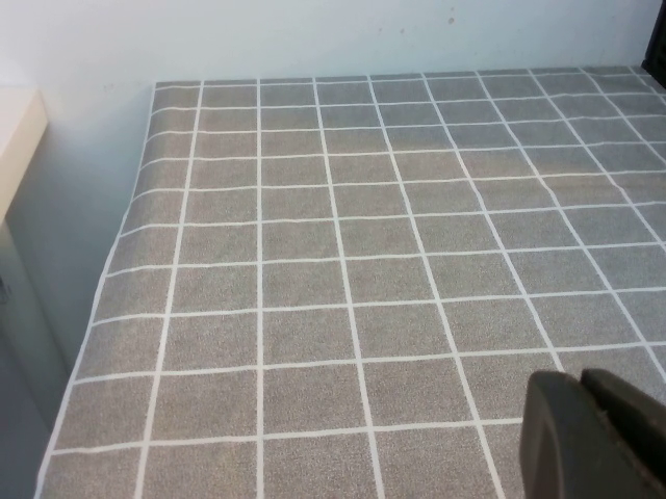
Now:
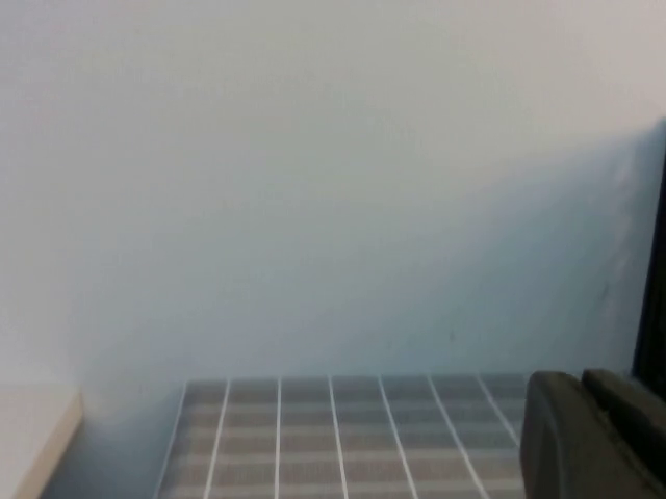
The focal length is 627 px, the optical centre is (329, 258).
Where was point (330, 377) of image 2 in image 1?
[314, 77]
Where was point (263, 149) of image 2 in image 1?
out of view
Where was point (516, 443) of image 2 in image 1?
[512, 137]
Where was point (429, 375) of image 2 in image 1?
[422, 72]
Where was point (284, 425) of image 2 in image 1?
[265, 126]
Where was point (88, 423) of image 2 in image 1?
[55, 129]
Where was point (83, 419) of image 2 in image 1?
[49, 120]
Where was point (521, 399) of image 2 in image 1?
[522, 94]
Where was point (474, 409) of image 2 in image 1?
[469, 104]
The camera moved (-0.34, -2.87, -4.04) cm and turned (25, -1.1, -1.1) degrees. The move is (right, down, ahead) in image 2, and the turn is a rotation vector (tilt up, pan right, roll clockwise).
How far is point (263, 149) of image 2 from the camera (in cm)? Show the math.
Match in image 1: out of view, so can't triangulate
Estimated depth: about 55.2 cm
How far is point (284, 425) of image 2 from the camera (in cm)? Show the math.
Match in image 1: (265, 126)
Lens distortion: small
Corrected for the turn = (265, 126) rotated by (-25, 1.1, 1.1) degrees = (277, 403)
Shift in y = 403 - 425 = -22 px
Pixels from centre = 403 - 258 = 145 px
Depth = (focal length * move down - pixels from centre * move ahead) / shift = (627 * (-2.87) - 145 * (-4.04)) / (-22) = (-1799.49 - (-585.8)) / (-22) = -1213.69 / (-22) = 55.2 cm
